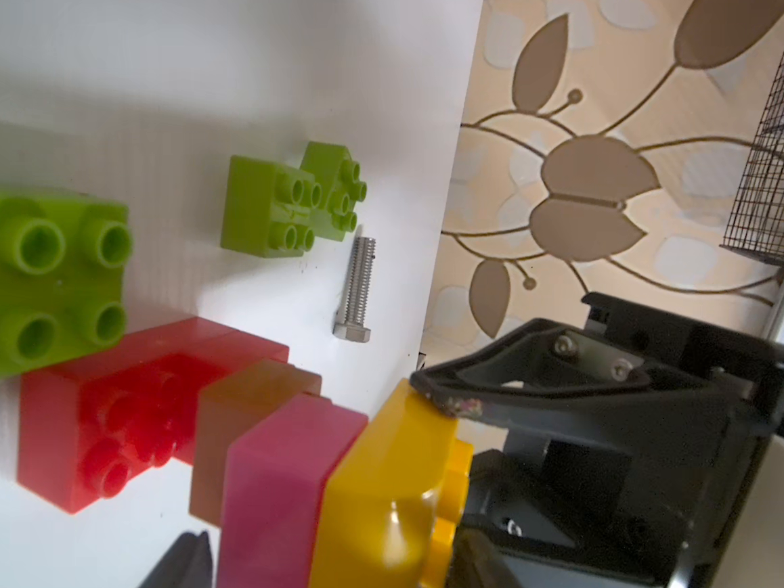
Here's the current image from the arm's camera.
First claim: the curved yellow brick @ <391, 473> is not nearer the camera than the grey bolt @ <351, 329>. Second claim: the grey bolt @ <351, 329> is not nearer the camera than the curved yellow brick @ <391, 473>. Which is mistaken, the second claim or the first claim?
the first claim
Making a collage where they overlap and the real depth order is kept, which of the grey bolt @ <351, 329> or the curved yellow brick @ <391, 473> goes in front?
the curved yellow brick
